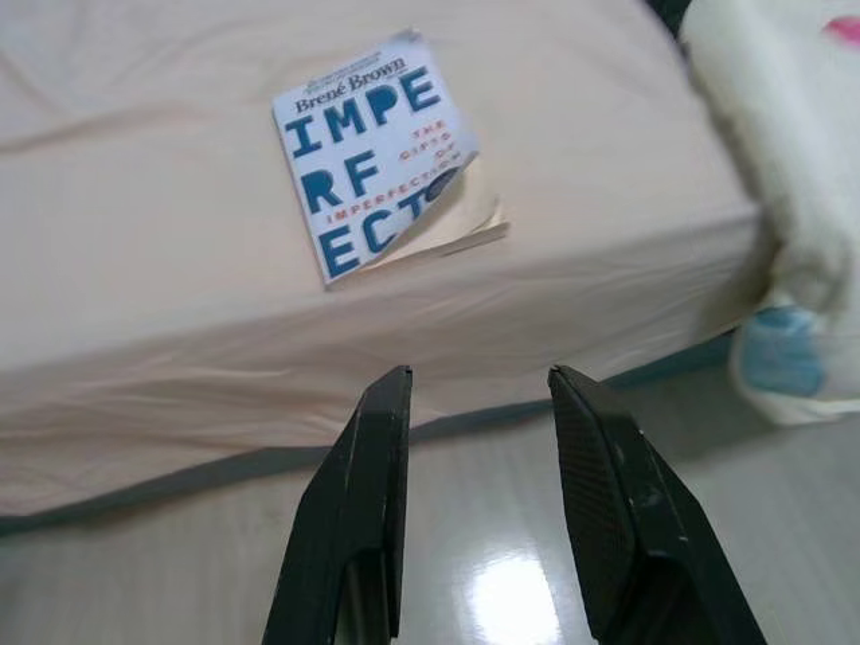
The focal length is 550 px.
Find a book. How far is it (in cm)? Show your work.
Position in the image: (380, 147)
Edge pixels: (295, 184), (469, 129)
Apparent span = √((469 − 295)² + (184 − 129)²) = 182 px
Actual span ≈ 15.6 cm
Depth = focal length × actual span ÷ apparent span = 550 × 15.6 ÷ 182 = 47.1 cm
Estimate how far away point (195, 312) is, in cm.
41.8
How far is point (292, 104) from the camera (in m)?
0.51
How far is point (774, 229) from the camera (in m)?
0.45
